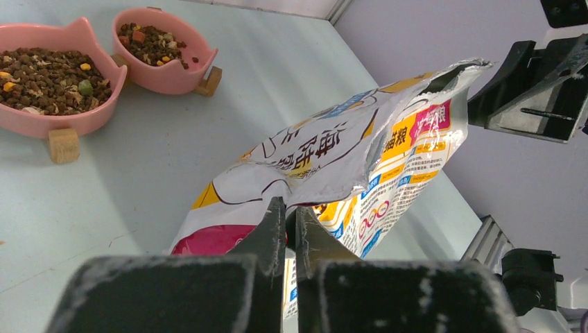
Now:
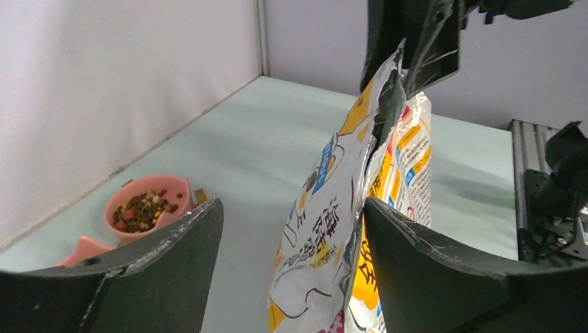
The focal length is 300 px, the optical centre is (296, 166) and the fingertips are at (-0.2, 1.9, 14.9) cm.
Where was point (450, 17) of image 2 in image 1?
[574, 79]
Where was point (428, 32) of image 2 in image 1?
[544, 83]
